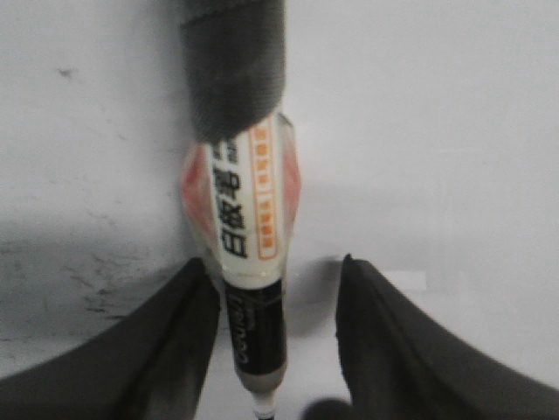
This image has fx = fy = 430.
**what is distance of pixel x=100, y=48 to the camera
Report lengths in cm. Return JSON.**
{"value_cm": 9.7}

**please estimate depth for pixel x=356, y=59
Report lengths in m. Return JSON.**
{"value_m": 0.102}

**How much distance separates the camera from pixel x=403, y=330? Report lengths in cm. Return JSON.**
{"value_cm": 8.2}

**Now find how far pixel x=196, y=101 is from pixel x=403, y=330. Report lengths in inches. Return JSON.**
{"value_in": 2.3}

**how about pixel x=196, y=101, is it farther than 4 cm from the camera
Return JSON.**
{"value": true}

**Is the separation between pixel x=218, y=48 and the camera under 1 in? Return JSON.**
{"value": false}

